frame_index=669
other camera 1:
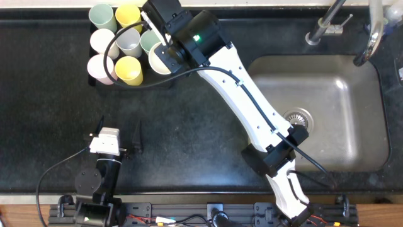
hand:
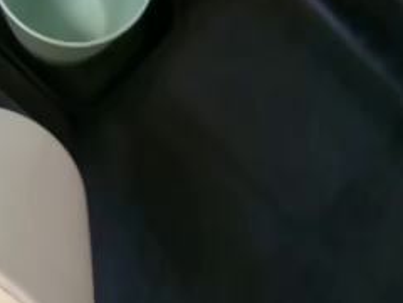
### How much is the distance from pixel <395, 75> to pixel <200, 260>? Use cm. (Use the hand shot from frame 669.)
The real-world distance between pixel <395, 75> and pixel <200, 260> is approximately 17.3 cm.

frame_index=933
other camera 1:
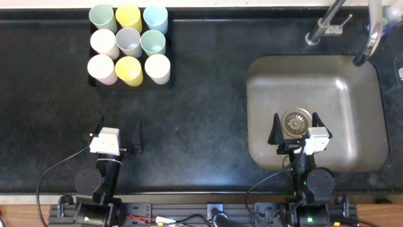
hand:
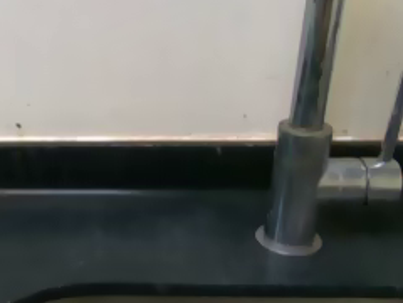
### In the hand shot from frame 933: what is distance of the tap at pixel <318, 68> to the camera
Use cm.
The tap at pixel <318, 68> sits 41.9 cm from the camera.

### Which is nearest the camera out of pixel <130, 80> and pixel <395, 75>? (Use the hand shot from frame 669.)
When pixel <130, 80> and pixel <395, 75> are compared by distance to the camera, the closer is pixel <130, 80>.

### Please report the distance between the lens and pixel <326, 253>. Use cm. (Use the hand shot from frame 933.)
The z-distance from the camera to pixel <326, 253> is 45.1 cm.

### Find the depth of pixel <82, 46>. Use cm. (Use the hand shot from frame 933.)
From the lens, pixel <82, 46> is about 49.0 cm away.

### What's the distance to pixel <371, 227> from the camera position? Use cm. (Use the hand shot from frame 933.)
The range from the camera to pixel <371, 227> is 49.9 cm.

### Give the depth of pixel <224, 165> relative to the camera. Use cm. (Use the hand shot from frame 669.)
The camera sees pixel <224, 165> at a depth of 34.8 cm.

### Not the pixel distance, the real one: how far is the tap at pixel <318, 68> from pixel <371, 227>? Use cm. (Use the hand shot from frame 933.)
Measured point to point, the tap at pixel <318, 68> and pixel <371, 227> are 15.9 cm apart.

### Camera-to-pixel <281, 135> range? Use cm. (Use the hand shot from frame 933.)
Pixel <281, 135> lies at roughly 43.8 cm from the camera.

